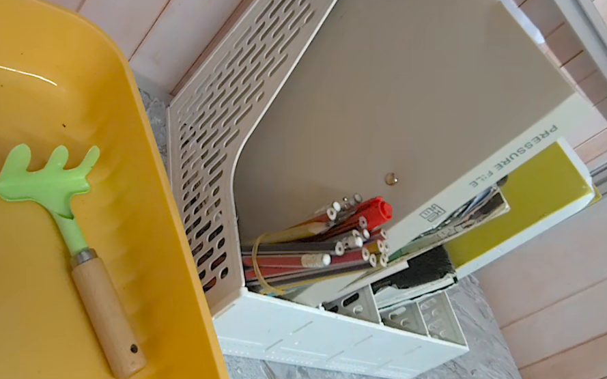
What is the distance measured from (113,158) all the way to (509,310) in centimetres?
78.2

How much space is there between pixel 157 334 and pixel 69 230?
96mm

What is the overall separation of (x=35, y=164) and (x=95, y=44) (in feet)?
0.360

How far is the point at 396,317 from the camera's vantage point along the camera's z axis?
49.7cm

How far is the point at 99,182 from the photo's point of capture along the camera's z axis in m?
0.369

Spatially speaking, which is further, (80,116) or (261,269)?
(80,116)

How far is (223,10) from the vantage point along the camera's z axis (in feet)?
1.636

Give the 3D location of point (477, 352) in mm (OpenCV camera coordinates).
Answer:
(261, 229, 736)

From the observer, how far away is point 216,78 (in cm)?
44.5

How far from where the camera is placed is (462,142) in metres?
0.277

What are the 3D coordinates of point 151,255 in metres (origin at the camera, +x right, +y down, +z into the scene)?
(-0.113, 0.044, 0.332)

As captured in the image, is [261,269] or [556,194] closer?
[261,269]

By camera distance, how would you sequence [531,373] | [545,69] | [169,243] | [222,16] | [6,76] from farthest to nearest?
[531,373] → [222,16] → [6,76] → [169,243] → [545,69]

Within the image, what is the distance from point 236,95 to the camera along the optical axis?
1.341 ft

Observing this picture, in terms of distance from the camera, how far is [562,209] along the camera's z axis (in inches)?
17.50

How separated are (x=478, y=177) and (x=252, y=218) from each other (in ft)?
0.595

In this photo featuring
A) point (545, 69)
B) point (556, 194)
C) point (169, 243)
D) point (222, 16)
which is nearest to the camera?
point (545, 69)

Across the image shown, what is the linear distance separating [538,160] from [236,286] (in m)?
0.319

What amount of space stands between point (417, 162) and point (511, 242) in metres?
0.228

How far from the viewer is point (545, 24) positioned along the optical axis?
1.983ft

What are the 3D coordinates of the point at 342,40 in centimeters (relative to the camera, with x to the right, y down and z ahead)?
(2.8, -10.6, 34.4)

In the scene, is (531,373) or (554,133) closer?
(554,133)

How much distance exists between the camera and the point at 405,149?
0.303m
